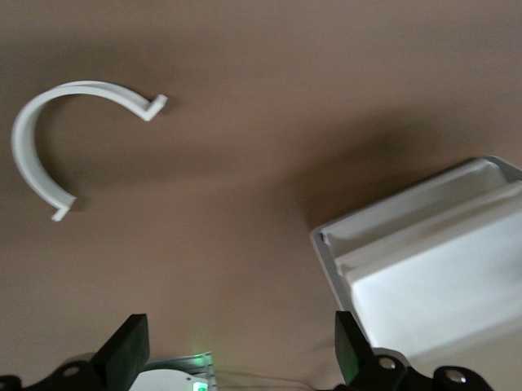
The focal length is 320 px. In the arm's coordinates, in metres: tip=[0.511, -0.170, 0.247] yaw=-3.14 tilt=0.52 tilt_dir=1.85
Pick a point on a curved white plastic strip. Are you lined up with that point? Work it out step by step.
Curved white plastic strip: pixel (33, 173)
Where the gripper would land: (219, 134)
Offset right in the picture ~ -0.206 m
Offset up in the picture ~ -0.021 m
Picture right, in the arm's axes = (cos(yaw), sin(yaw)) = (cos(-3.14), sin(-3.14)) = (-1.000, -0.002)
Picture up, in the arm's axes = (-sin(yaw), cos(yaw)) = (0.002, -1.000)
Move = offset right * picture right + offset up * picture up = -0.206 * (-1.000, -0.002) + (-0.021) * (0.002, -1.000) = (0.206, 0.021) m
New position = tip + move = (0.511, -0.170) + (0.206, 0.021) = (0.717, -0.149) m
Length of the move = sqrt(0.206**2 + 0.021**2) = 0.207 m
Lined up (within 0.02 m)? 0.207 >= 0.02, so no
